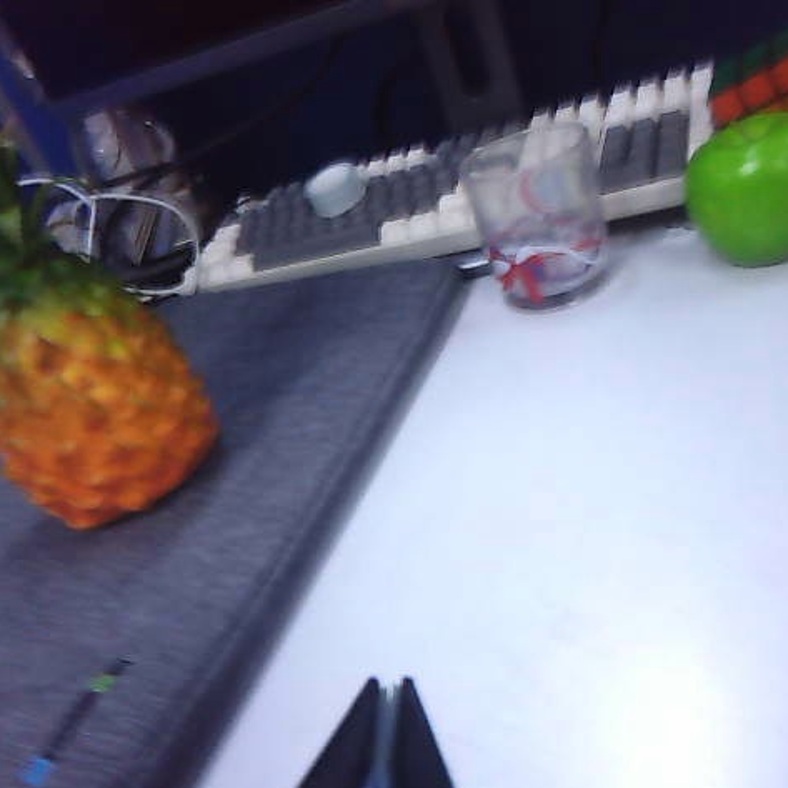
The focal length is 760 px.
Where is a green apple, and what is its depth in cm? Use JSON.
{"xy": [767, 175], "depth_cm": 38.5}
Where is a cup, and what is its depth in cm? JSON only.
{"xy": [528, 182], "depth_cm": 41.4}
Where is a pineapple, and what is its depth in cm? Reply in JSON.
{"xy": [77, 387], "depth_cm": 33.5}
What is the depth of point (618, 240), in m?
0.51
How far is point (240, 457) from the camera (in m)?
0.39
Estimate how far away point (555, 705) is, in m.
0.25
